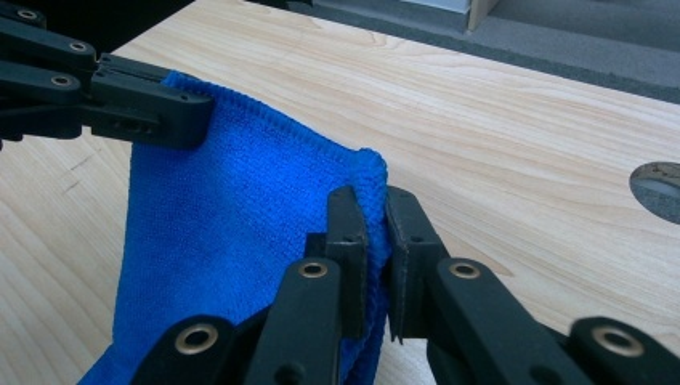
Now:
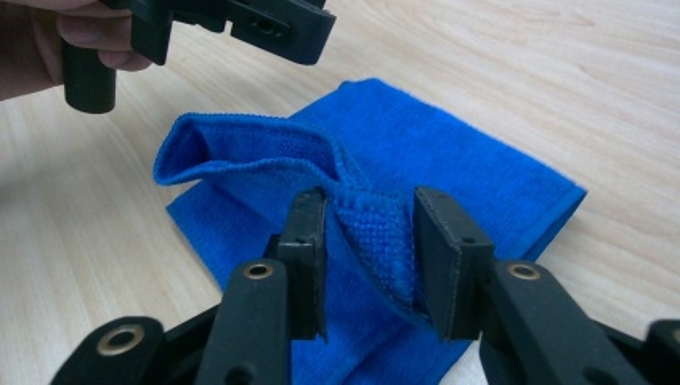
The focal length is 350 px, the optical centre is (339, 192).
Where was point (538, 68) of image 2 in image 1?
hidden
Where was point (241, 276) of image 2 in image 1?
on the gripper
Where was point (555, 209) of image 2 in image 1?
out of view
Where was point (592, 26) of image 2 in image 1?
hidden
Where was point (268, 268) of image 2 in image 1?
on the gripper
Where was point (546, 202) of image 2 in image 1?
out of view
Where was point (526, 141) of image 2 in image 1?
out of view
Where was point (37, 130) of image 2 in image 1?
out of view
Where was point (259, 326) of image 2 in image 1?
on the gripper
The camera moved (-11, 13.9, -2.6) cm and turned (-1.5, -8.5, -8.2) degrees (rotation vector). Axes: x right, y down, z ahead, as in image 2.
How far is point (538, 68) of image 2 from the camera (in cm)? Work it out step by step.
In image 1: hidden, so can't triangulate
Estimated depth ≈ 23.0 cm
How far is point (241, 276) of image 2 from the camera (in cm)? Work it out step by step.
In image 1: it moves with the camera, so can't triangulate
Estimated depth ≈ 6.6 cm
